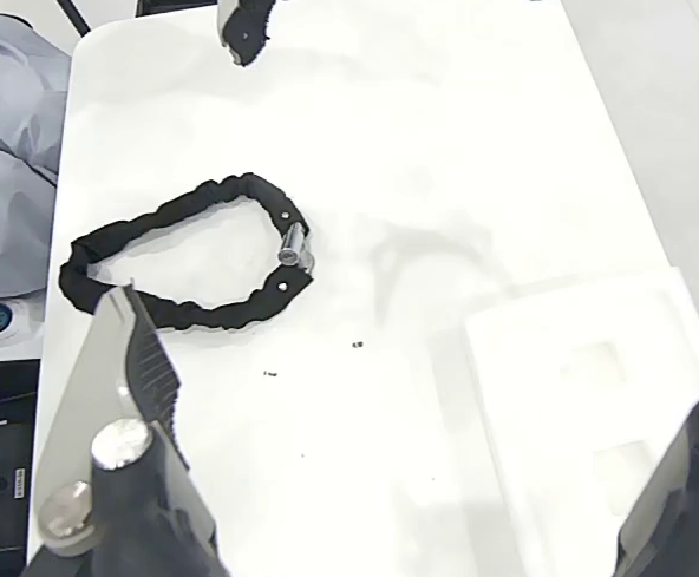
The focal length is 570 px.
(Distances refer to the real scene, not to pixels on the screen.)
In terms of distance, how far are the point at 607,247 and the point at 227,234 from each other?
0.377 m

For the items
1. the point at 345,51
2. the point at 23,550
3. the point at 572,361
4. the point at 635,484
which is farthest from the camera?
the point at 23,550

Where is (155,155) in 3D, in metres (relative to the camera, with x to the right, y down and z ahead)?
(-0.210, -0.143, 0.640)

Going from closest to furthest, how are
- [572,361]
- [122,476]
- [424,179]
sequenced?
[122,476] → [572,361] → [424,179]

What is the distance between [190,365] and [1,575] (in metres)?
0.527

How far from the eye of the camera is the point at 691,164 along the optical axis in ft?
3.812

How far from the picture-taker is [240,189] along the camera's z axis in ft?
1.904

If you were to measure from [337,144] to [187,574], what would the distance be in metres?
0.570

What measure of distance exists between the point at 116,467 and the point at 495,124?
1.871 feet

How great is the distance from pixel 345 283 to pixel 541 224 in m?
0.201

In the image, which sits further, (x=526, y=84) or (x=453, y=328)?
(x=526, y=84)

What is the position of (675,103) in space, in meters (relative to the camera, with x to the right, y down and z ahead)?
(0.777, -0.447, 1.228)

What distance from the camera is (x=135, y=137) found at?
0.654 metres

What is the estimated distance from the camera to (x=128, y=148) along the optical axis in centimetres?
64.8

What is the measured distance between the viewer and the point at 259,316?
0.536 m

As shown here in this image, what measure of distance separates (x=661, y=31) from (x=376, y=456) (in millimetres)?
1395

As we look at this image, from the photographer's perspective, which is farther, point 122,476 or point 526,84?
point 526,84

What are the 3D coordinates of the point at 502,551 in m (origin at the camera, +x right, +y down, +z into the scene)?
(0.118, 0.211, 0.444)

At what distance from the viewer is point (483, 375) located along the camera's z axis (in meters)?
0.458

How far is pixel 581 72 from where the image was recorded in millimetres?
591

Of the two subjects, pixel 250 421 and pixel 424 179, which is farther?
pixel 424 179

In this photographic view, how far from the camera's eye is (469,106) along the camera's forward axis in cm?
60.4

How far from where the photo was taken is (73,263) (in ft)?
1.882
